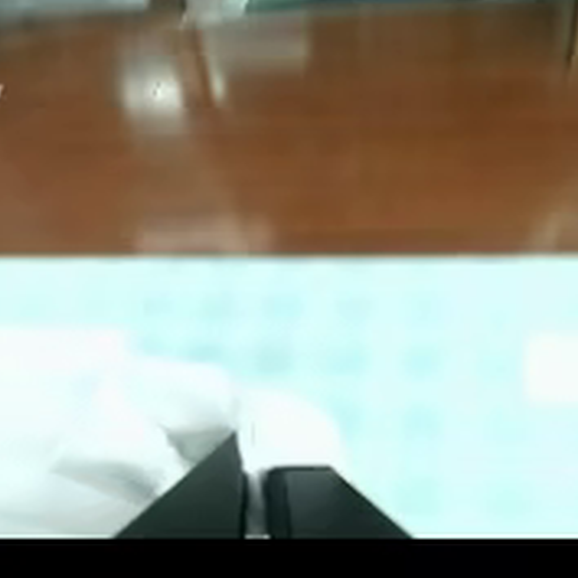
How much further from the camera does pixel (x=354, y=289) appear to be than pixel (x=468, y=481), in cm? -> roughly 18 cm
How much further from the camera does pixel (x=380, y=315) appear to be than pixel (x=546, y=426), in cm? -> roughly 12 cm
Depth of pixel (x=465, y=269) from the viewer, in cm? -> roughly 85 cm
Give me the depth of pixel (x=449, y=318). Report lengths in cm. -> roughly 80 cm
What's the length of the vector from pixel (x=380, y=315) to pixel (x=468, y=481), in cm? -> roughly 22 cm
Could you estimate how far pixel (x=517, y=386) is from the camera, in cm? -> roughly 73 cm
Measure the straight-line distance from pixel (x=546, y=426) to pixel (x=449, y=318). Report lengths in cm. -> roughly 16 cm
